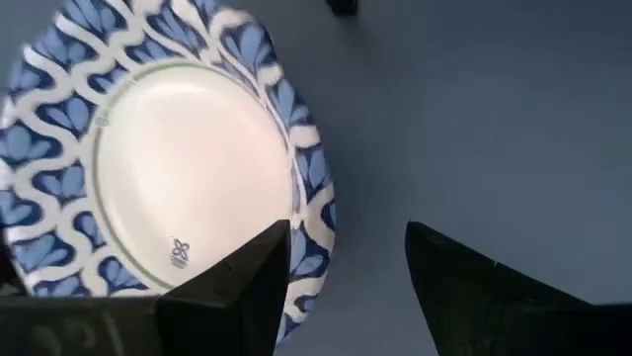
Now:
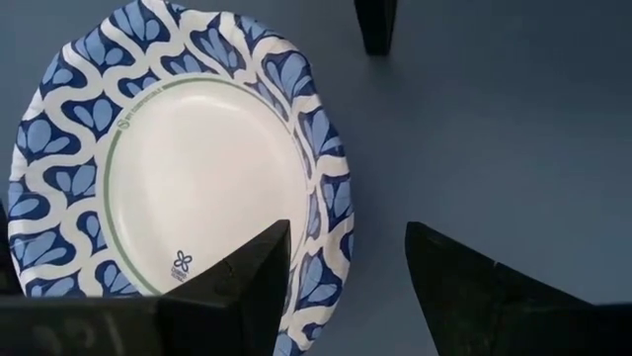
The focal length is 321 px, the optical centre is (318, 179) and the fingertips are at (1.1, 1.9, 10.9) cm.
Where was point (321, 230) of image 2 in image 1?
[301, 203]
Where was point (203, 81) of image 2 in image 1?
[173, 67]
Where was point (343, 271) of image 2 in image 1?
[328, 241]
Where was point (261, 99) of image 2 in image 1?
[230, 78]
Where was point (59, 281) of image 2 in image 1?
[64, 281]
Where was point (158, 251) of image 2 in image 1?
[156, 242]
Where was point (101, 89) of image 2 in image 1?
[71, 88]
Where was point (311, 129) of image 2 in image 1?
[278, 100]
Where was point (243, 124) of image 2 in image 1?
[220, 106]
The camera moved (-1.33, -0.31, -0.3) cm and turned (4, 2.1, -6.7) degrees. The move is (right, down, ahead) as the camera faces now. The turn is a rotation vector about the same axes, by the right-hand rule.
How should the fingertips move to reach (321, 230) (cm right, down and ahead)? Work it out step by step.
In image 1: (301, 203)
Lens distortion: small
With the camera's turn undone = (301, 203) rotated by (-4, -2.1, 6.7) degrees = (285, 223)
Shift in x = 285 − 321 = -36 px
Pixels from centre = 285 − 318 = -33 px
Depth = (focal length × move right − pixels from centre × move ahead) / shift = (321 × (-1.33) − (-33) × (-0.3)) / (-36) = (-426.93 − 9.9) / (-36) = -436.83 / (-36) = 12.1 cm
Right of the camera = (x − centre x) × depth / focal length = (321 − 318) × 12.1 / 321 = 0.1 cm
Down from the camera = (y − centre y) × depth / focal length = (230 − 179) × 12.1 / 321 = 1.9 cm
From the fingertips = (right, down, depth) − fingertips = (0.1, 1.9, 12.1) − (1.1, 1.9, 10.9) = (-1.0, 0.0, 1.2) cm
Between the fingers? maybe
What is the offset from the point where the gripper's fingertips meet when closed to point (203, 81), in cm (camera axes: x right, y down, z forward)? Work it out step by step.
In image 1: (173, 67)
Lens distortion: small
With the camera's turn undone = (173, 67) rotated by (-4, -2.1, 6.7) degrees = (175, 73)
Shift in x = 175 − 203 = -28 px
Pixels from centre = 175 − 318 = -143 px
Depth = (focal length × move right − pixels from centre × move ahead) / shift = (321 × (-1.33) − (-143) × (-0.3)) / (-28) = (-426.93 − 42.9) / (-28) = -469.83 / (-28) = 16.8 cm
Right of the camera = (x − centre x) × depth / focal length = (203 − 318) × 16.8 / 321 = -6.0 cm
Down from the camera = (y − centre y) × depth / focal length = (81 − 179) × 16.8 / 321 = -5.1 cm
From the fingertips = (right, down, depth) − fingertips = (-6.0, -5.1, 16.8) − (1.1, 1.9, 10.9) = (-7.1, -7.0, 5.9) cm
Between the fingers? no
